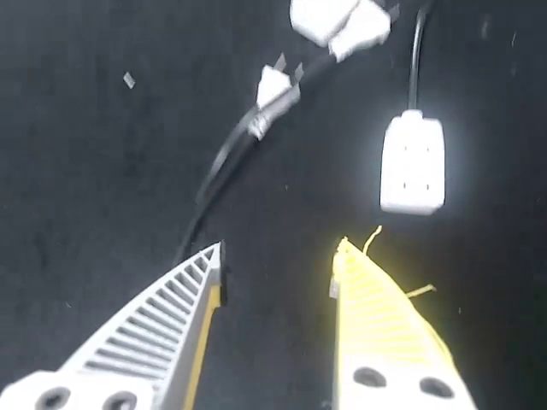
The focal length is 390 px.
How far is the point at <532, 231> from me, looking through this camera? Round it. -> 22 cm.
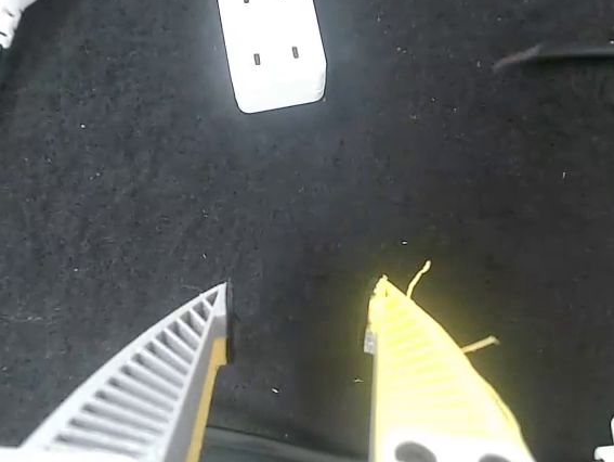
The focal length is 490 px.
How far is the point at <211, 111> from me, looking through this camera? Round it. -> 17 cm.
